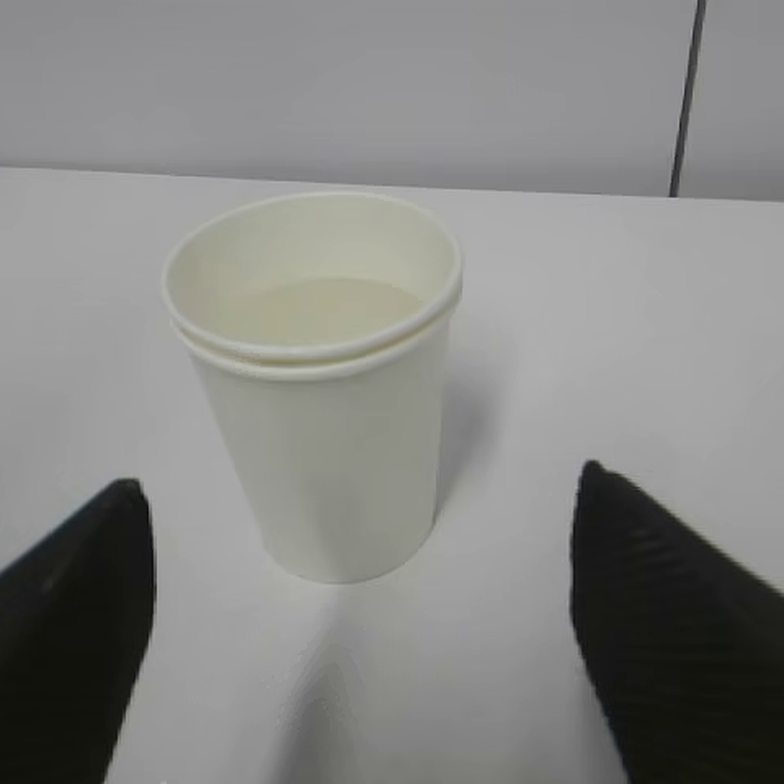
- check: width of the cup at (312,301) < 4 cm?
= No.
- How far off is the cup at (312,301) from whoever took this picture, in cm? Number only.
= 23.1
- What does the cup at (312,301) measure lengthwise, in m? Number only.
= 0.106
